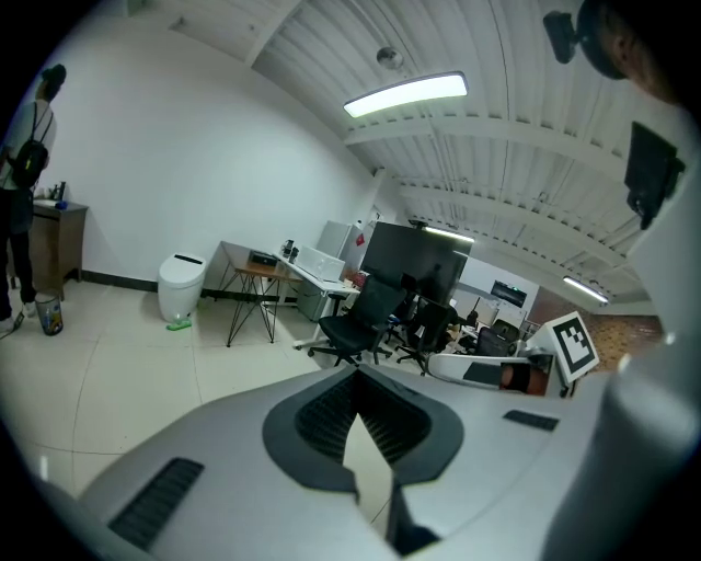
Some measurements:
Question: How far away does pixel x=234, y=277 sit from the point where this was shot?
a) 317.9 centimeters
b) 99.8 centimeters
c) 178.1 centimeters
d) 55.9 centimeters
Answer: c)

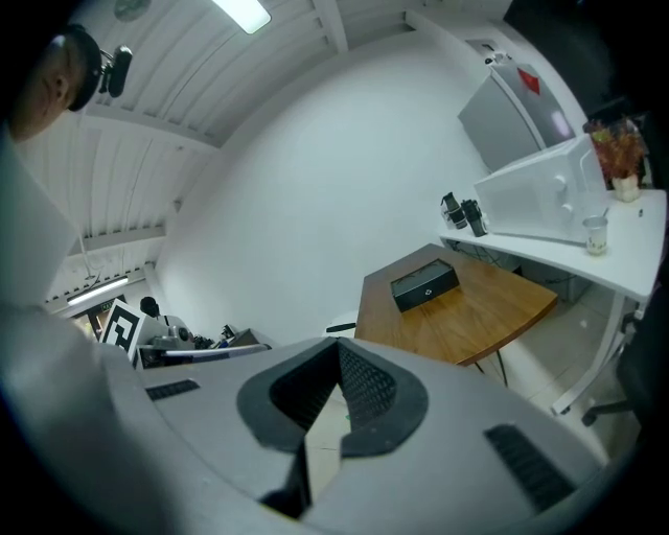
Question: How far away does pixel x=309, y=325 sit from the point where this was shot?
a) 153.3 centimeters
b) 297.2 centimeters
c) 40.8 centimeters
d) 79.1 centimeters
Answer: a)

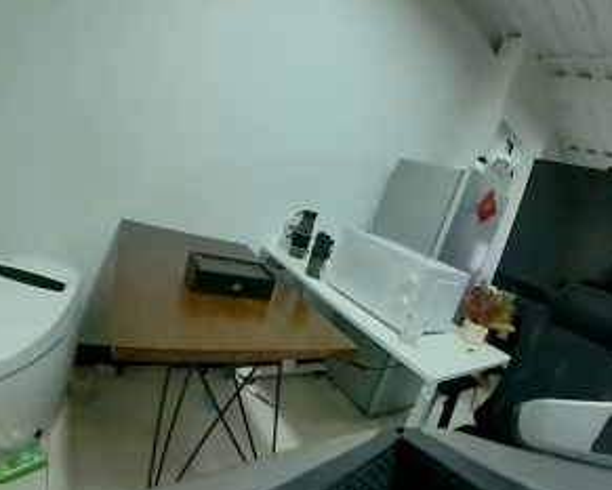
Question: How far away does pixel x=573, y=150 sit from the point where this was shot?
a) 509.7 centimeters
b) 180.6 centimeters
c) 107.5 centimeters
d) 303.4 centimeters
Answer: d)

